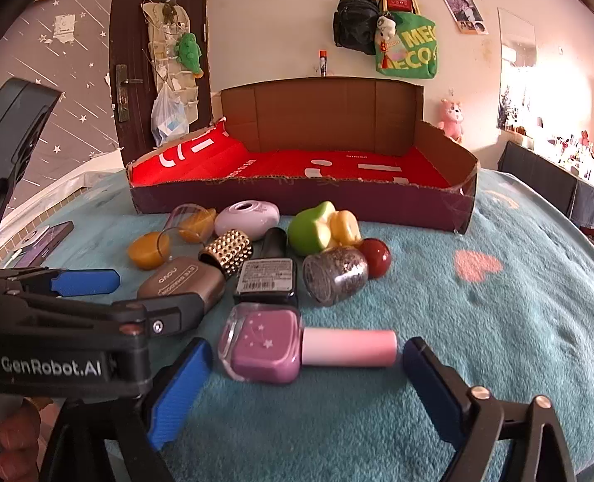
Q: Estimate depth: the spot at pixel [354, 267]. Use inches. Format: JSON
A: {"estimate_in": 5.4}
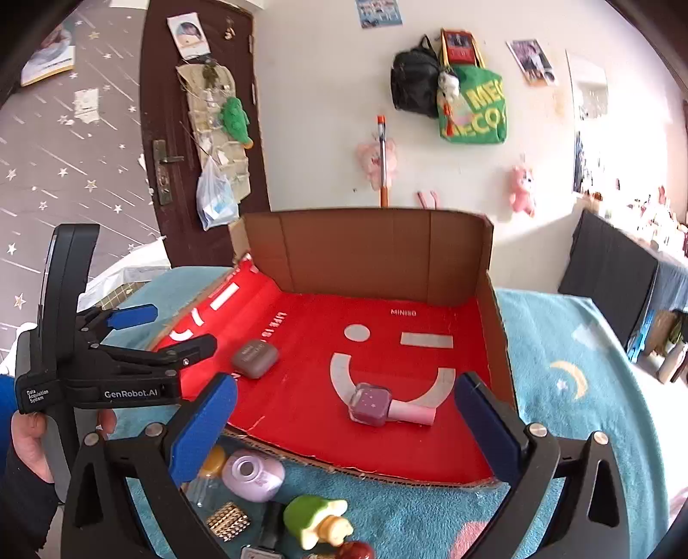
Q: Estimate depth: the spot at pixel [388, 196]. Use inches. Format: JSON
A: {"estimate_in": 50.6}
